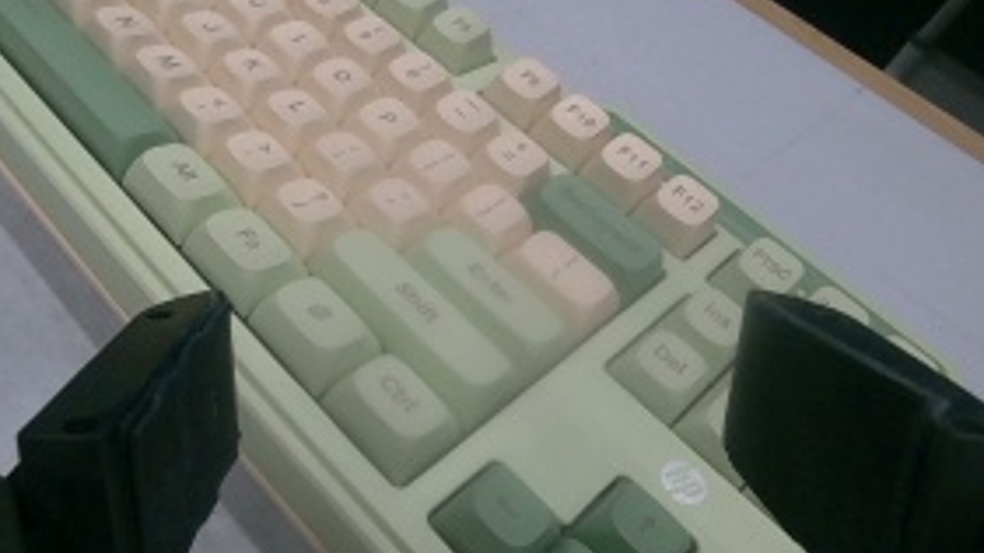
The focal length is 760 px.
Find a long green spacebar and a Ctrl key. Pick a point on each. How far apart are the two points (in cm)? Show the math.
Long green spacebar: pixel (82, 85), depth: about 17.7 cm
Ctrl key: pixel (383, 407), depth: about 14.3 cm
Gap in the image plane: about 10.1 cm
Depth gap = 17.7 - 14.3 = 3.4 cm
Total distance = sqrt(gap in the image plane^2 + depth gap^2) = sqrt(10.1^2 + 3.4^2) = 10.7 cm
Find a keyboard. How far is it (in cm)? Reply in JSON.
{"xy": [278, 134], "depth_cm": 18.8}
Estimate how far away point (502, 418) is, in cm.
15.5
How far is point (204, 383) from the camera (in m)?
0.088
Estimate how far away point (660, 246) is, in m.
0.187
